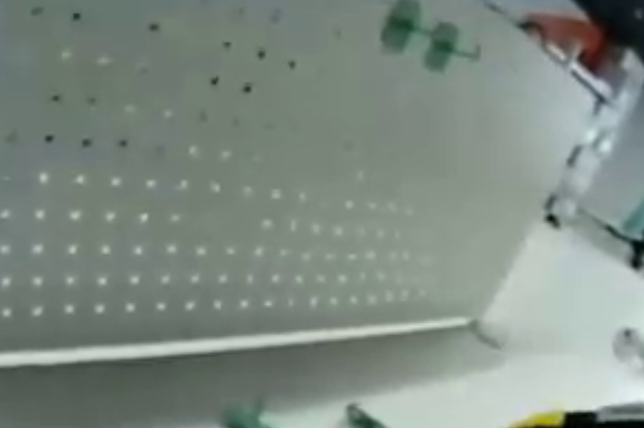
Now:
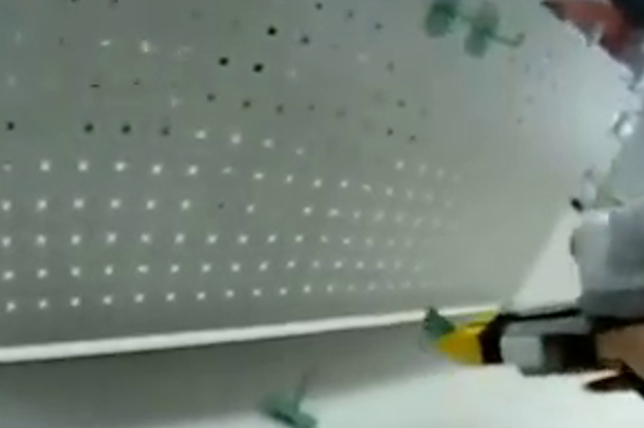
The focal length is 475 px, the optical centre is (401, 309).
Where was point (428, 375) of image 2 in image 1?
[389, 388]
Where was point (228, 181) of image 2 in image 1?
[191, 195]
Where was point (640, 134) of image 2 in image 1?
[618, 151]
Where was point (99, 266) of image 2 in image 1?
[61, 276]
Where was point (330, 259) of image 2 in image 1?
[290, 273]
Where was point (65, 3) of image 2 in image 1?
[33, 17]
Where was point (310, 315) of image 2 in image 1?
[273, 328]
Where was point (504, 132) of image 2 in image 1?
[467, 146]
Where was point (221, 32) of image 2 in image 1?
[181, 46]
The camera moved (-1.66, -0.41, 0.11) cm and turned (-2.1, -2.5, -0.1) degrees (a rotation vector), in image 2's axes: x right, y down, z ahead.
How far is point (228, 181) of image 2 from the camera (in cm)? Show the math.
Match in image 1: (191, 195)
Lens distortion: too large to triangulate
Estimated depth ≈ 30.9 cm
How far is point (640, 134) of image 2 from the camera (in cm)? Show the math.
Match in image 1: (618, 151)
Lens distortion: too large to triangulate
Estimated depth ≈ 445.2 cm
